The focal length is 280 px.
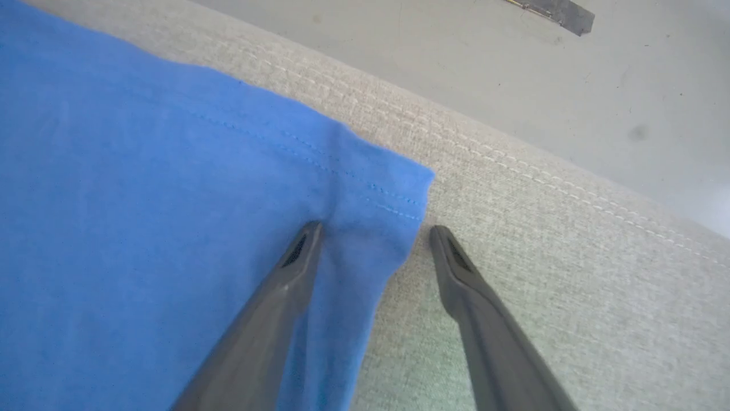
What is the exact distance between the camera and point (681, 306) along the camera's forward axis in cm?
12.3
